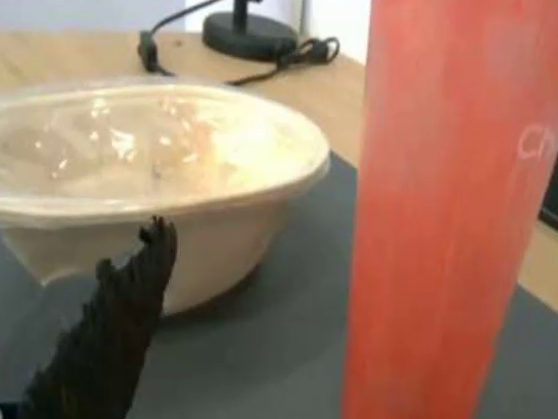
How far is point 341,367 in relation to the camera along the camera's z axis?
0.288 metres

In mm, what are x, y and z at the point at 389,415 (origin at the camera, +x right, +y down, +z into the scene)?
(46, 65, 200)

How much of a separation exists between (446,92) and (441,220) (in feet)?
0.107

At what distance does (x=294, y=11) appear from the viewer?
92.6 cm

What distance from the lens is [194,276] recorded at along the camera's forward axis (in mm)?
260

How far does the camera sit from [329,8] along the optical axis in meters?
0.878

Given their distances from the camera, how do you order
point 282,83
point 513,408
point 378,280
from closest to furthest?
point 378,280, point 513,408, point 282,83

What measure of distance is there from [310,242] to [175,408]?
15.5 cm

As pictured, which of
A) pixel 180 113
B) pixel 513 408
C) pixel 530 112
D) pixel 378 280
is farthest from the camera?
pixel 180 113

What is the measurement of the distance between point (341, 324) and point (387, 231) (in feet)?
0.492

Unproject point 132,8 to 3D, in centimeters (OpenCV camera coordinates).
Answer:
(-31.6, -33.0, 114.7)

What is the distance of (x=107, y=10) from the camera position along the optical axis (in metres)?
1.122

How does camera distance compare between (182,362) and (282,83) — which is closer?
(182,362)

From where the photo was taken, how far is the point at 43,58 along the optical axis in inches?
24.41

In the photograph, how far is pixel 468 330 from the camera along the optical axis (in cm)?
17.5

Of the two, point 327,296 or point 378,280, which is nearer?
point 378,280

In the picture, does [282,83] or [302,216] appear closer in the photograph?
[302,216]

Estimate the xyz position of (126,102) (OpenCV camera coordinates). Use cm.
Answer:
(-9.9, -5.3, 34.3)

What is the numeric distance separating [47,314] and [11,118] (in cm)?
23.5

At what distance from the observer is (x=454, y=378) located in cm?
18.5

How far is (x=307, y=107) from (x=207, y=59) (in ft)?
0.575

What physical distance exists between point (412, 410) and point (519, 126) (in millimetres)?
97

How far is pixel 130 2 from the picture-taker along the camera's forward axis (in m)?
1.142
